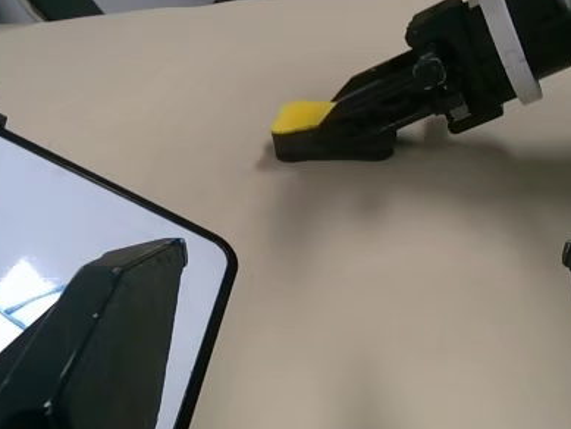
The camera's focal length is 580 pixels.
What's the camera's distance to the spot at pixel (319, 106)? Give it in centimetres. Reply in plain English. As far as I can tell, the spot at pixel (319, 106) is 32.3 centimetres from the camera.
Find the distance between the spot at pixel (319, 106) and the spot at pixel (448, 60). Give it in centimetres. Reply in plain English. As the crow flies, the spot at pixel (319, 106) to the spot at pixel (448, 60) is 8.0 centimetres.
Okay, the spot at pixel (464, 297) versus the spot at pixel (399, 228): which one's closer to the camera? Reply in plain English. Of the spot at pixel (464, 297) and the spot at pixel (399, 228), the lower depth value goes to the spot at pixel (464, 297).
